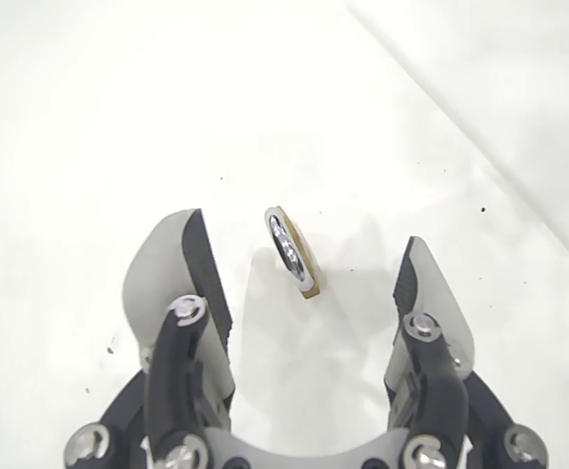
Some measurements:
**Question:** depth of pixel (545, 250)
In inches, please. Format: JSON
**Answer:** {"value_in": 6.6}

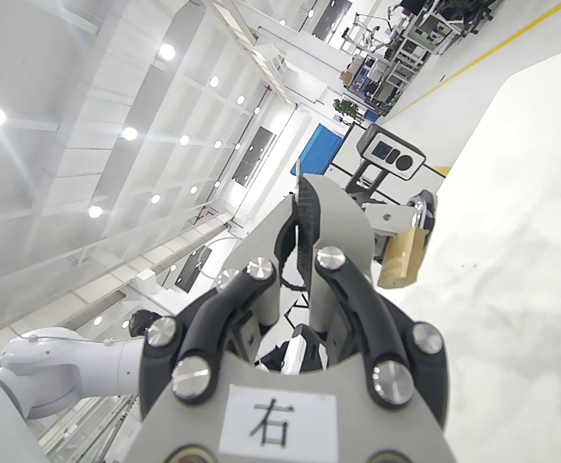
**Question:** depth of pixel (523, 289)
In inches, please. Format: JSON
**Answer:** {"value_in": 11.0}

